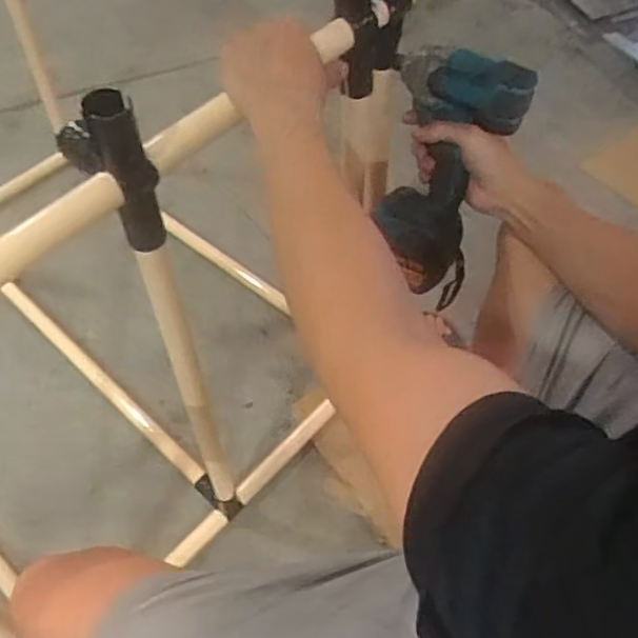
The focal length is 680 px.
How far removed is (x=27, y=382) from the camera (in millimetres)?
1135

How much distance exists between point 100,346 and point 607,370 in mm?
875

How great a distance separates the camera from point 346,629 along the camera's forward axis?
1.543 feet

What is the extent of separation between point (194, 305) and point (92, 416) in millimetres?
266

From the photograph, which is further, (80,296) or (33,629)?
(80,296)

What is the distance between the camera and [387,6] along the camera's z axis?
61.8 cm

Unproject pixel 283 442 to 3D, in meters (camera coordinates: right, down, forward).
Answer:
(-0.057, 0.201, 1.101)

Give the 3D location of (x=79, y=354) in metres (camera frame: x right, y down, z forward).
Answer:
(-0.413, 0.061, 1.167)

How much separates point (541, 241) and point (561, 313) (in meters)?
0.071

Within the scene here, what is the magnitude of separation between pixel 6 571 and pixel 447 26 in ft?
5.309

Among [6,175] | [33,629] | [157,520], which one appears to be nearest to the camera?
[33,629]

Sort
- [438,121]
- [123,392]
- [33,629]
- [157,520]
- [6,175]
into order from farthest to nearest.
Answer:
[6,175] → [123,392] → [157,520] → [438,121] → [33,629]

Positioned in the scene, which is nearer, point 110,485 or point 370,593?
point 370,593

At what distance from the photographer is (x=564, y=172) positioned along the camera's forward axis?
152.3 cm

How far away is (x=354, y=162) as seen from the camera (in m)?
0.712

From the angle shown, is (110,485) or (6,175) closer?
(110,485)

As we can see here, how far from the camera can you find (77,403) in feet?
3.708

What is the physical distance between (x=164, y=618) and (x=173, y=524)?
1.893ft

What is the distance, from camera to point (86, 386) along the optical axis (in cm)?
114.4

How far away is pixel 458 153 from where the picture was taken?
0.687 metres

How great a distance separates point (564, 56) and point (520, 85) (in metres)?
1.273

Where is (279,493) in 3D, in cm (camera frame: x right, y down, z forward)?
(-6.2, 27.4, 106.6)

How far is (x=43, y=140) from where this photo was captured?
61.20 inches
